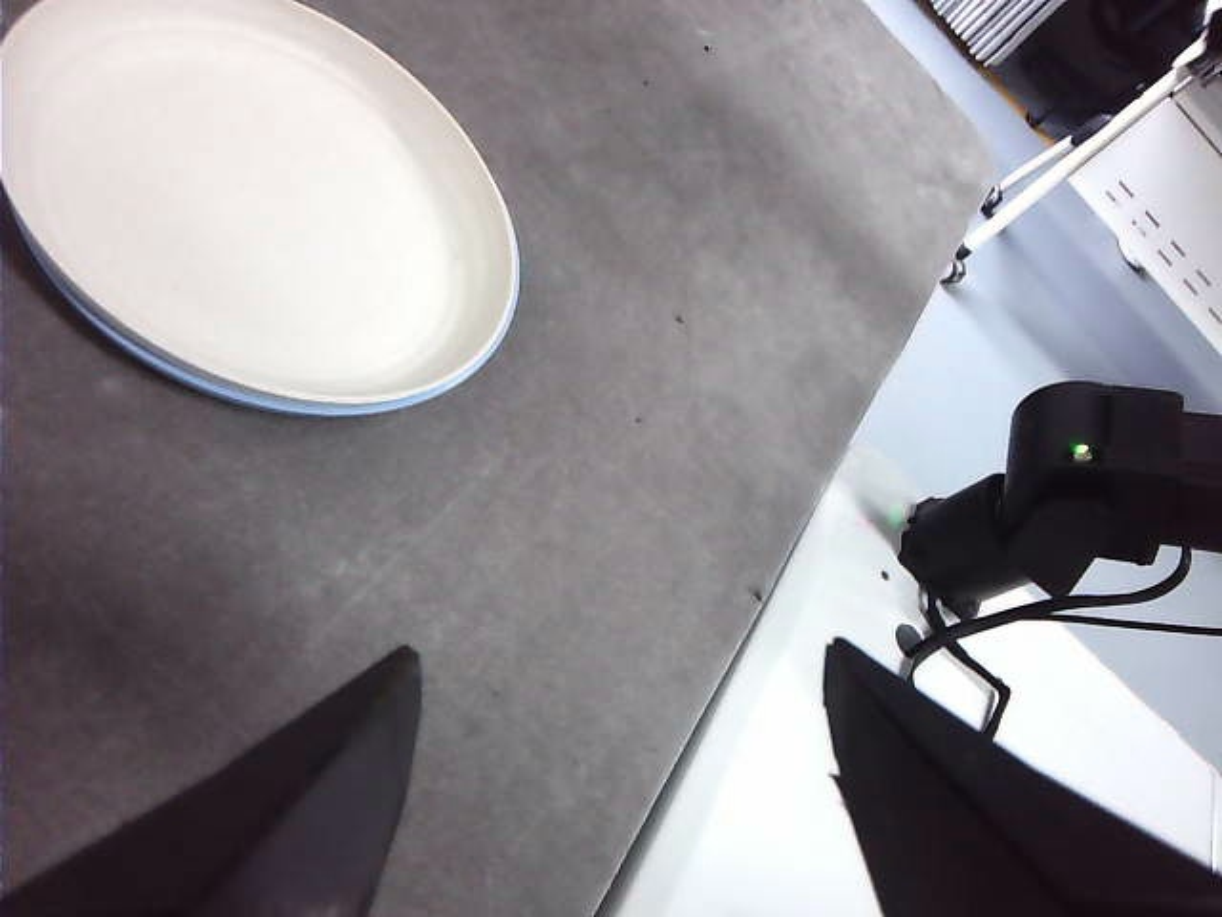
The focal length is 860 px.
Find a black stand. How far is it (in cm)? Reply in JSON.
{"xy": [1070, 507], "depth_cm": 38.8}
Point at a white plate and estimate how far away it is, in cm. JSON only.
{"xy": [241, 201], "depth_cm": 36.1}
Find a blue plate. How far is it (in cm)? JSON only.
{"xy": [503, 329], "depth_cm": 38.6}
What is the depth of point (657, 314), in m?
0.481
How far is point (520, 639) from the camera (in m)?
0.353
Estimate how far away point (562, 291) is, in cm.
44.9
